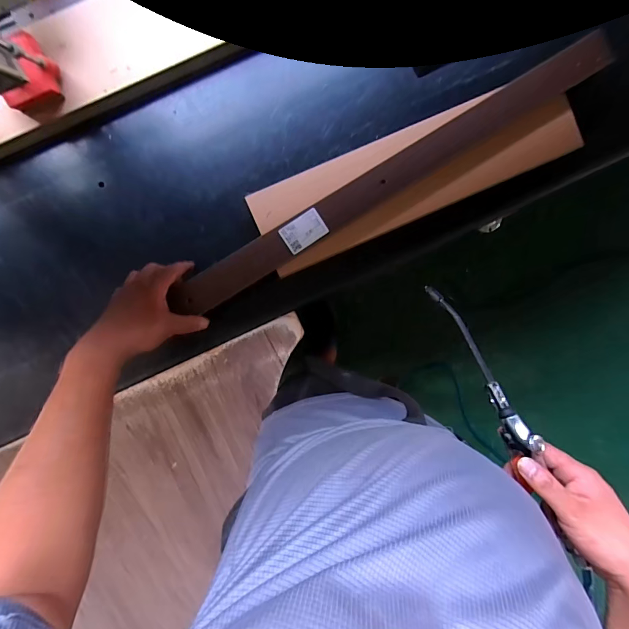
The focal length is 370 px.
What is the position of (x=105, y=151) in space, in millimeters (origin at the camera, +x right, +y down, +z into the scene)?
(-312, -244, 551)

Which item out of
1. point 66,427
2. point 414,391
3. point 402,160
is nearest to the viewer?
point 66,427

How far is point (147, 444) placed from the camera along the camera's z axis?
0.575 meters

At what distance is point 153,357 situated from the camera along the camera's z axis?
57.9cm

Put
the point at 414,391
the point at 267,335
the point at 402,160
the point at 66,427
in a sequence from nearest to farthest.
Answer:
the point at 66,427, the point at 402,160, the point at 267,335, the point at 414,391

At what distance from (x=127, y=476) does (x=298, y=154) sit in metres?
0.564

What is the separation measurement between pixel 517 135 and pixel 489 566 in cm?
53.8

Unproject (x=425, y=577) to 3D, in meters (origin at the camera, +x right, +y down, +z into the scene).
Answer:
(0.070, 0.166, 0.235)

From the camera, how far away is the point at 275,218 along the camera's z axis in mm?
532

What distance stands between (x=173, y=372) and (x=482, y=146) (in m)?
0.568

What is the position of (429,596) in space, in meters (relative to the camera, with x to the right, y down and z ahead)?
(0.070, 0.172, 0.226)

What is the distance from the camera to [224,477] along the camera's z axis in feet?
1.921

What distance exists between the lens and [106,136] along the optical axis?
1.817ft

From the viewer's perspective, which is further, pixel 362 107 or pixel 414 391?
pixel 414 391

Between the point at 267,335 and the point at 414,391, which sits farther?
the point at 414,391

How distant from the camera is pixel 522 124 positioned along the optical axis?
52.4 cm

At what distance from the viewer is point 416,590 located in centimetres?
22.7

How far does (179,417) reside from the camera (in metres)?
0.576

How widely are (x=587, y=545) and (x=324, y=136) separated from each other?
574mm

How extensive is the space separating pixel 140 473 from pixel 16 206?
446 mm

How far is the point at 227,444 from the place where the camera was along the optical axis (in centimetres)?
58.5

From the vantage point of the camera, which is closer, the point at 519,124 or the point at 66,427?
the point at 66,427

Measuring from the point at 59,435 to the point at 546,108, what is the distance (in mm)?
718
